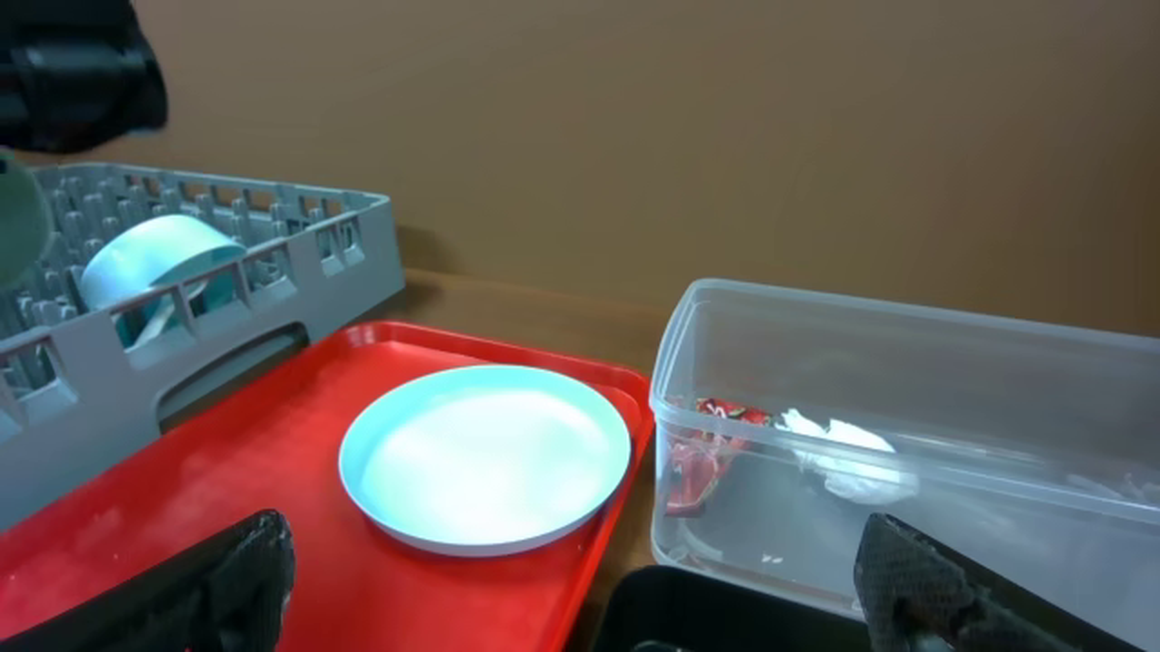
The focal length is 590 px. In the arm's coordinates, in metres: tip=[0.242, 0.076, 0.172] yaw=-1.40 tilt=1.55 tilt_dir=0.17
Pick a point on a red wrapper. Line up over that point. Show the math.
Red wrapper: pixel (702, 453)
Spot straight below the gripper: below the image
Gap right in the image ~ 0.064 m
Gap up in the image ~ 0.157 m
Image right, in the arm's axes = (cos(yaw), sin(yaw)) = (cos(-1.40), sin(-1.40)) = (0.170, -0.985)
Image up, in the arm's axes = (-sin(yaw), cos(yaw)) = (0.985, 0.170)
Move = gap right * image right + gap up * image up = 0.064 * (0.170, -0.985) + 0.157 * (0.985, 0.170) = (0.166, -0.036) m
New position = tip + move = (0.242, 0.076) + (0.166, -0.036) = (0.408, 0.040) m
Length of the move = sqrt(0.166**2 + (-0.036)**2) = 0.170 m
Lined up to begin with (within 0.02 m)? 0.170 >= 0.02, so no
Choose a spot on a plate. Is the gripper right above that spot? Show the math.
Plate: pixel (484, 453)
Spot straight below the gripper: below the image
Gap right in the image ~ -0.056 m
Gap up in the image ~ 0.249 m
Image right, in the arm's axes = (cos(yaw), sin(yaw)) = (cos(-1.40), sin(-1.40)) = (0.170, -0.985)
Image up, in the arm's axes = (-sin(yaw), cos(yaw)) = (0.985, 0.170)
Move = gap right * image right + gap up * image up = -0.056 * (0.170, -0.985) + 0.249 * (0.985, 0.170) = (0.236, 0.097) m
New position = tip + move = (0.242, 0.076) + (0.236, 0.097) = (0.478, 0.173) m
Length of the move = sqrt(0.236**2 + 0.097**2) = 0.255 m
Lined up (within 0.02 m)? 0.255 >= 0.02, so no
